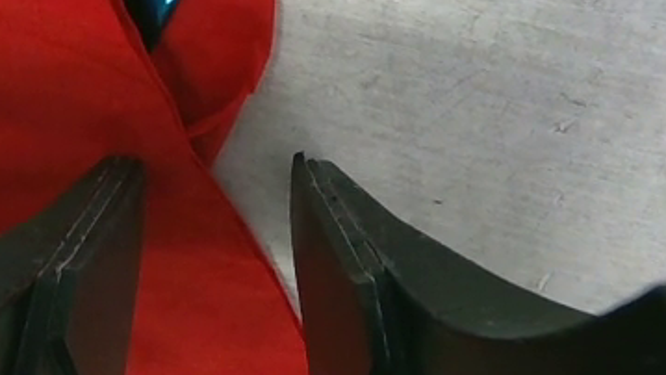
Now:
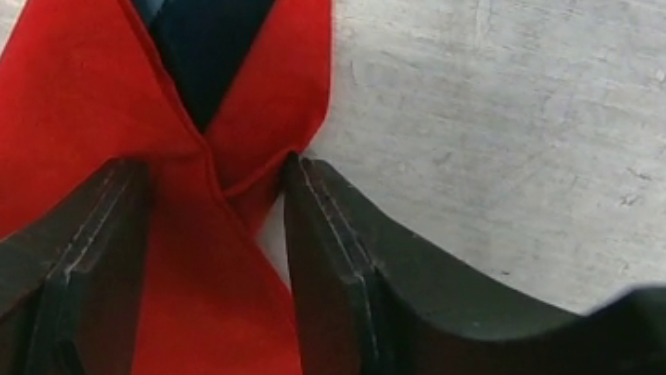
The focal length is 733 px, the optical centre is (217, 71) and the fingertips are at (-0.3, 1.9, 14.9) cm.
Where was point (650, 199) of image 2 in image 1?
[584, 126]
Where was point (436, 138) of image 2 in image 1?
[363, 60]
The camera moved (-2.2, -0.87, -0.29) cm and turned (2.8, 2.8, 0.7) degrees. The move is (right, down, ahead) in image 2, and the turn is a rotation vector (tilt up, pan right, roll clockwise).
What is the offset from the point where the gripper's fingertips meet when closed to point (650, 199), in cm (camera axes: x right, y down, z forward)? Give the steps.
Same point in image 1: (584, 126)
Lens distortion: small
With the camera's turn undone = (584, 126) rotated by (-2.8, -2.8, -0.7) degrees = (543, 156)
Parallax in x = 543 - 650 = -107 px
Pixels from centre = 543 - 217 = 326 px
Depth = (focal length * move right - pixels from centre * move ahead) / parallax = (733 * (-2.2) - 326 * (-0.29)) / (-107) = (-1612.6 - (-94.54)) / (-107) = -1518.06 / (-107) = 14.2 cm
Right of the camera = (x - centre x) * depth / focal length = (650 - 217) * 14.2 / 733 = 8.4 cm
Down from the camera = (y - centre y) * depth / focal length = (199 - 71) * 14.2 / 733 = 2.5 cm
Offset = (right, down, depth) - fingertips = (8.4, 2.5, 14.2) - (-0.3, 1.9, 14.9) = (8.7, 0.6, -0.7) cm
Between the fingers? no
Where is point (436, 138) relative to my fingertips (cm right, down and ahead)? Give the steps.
Same point in image 1: (363, 60)
Lens distortion: small
With the camera's turn undone = (363, 60) rotated by (-2.8, -2.8, -0.7) degrees = (326, 94)
Parallax in x = 326 - 436 = -110 px
Pixels from centre = 326 - 217 = 109 px
Depth = (focal length * move right - pixels from centre * move ahead) / parallax = (733 * (-2.2) - 109 * (-0.29)) / (-110) = (-1612.6 - (-31.61)) / (-110) = -1580.99 / (-110) = 14.4 cm
Right of the camera = (x - centre x) * depth / focal length = (436 - 217) * 14.4 / 733 = 4.3 cm
Down from the camera = (y - centre y) * depth / focal length = (138 - 71) * 14.4 / 733 = 1.3 cm
Offset = (right, down, depth) - fingertips = (4.3, 1.3, 14.4) - (-0.3, 1.9, 14.9) = (4.6, -0.6, -0.5) cm
Between the fingers? maybe
